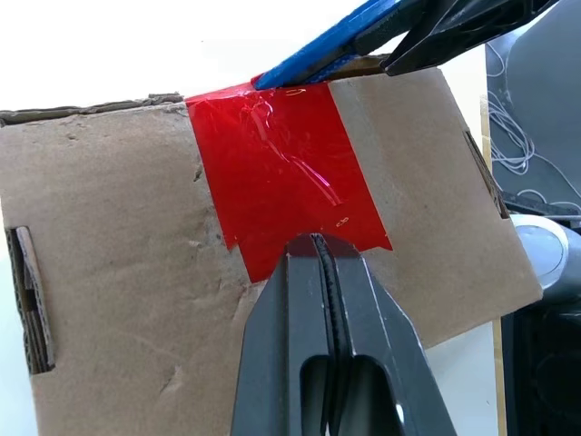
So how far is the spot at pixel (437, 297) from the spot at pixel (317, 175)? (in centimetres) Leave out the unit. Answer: 5.7
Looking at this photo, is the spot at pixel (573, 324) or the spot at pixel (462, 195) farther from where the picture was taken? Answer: spot at pixel (573, 324)
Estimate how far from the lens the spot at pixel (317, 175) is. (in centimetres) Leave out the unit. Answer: 12.2
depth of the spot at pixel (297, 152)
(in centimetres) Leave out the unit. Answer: 12.2
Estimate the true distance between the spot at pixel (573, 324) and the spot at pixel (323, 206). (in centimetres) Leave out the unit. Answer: 33.7
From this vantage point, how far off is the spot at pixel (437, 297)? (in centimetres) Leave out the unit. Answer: 11.8
